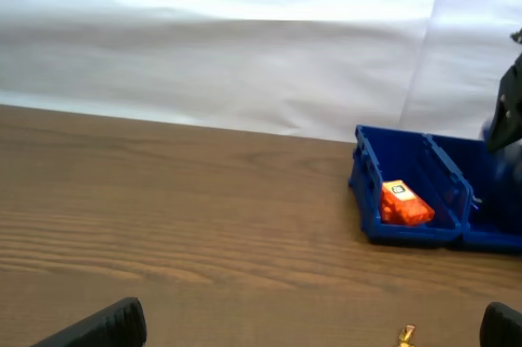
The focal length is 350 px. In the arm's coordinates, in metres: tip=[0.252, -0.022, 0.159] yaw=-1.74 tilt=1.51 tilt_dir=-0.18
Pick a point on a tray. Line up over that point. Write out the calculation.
Tray: at (409, 228)
Where the gripper would land: below the image
Error right in the image ≈ 0.116 m
Error up in the image ≈ 0.247 m
Image right, in the arm's axes = (cos(yaw), sin(yaw)) = (cos(-1.74), sin(-1.74)) = (-0.168, -0.986)
Image up, in the arm's axes = (-sin(yaw), cos(yaw)) = (0.986, -0.168)
Move = error right × image right + error up × image up = 0.116 × (-0.168, -0.986) + 0.247 × (0.986, -0.168) = (0.224, -0.156) m
Target = tip + move = (0.252, -0.022) + (0.224, -0.156) = (0.476, -0.178) m
Length of the move = √(0.224² + (-0.156)²) = 0.273 m
Lined up before moving (within 0.02 m)? 0.273 ≥ 0.02, so no
